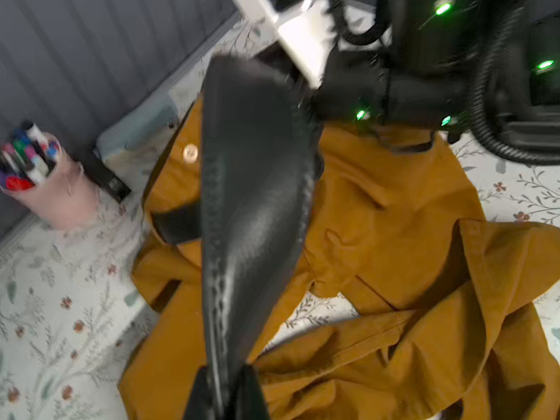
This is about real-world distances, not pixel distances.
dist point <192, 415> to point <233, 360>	1.3 centimetres
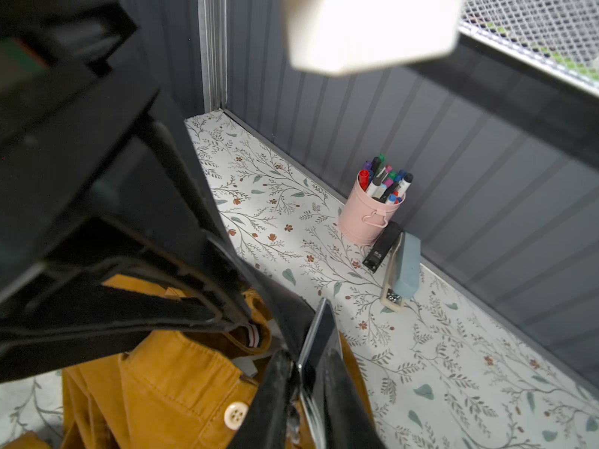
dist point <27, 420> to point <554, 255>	71.4 centimetres
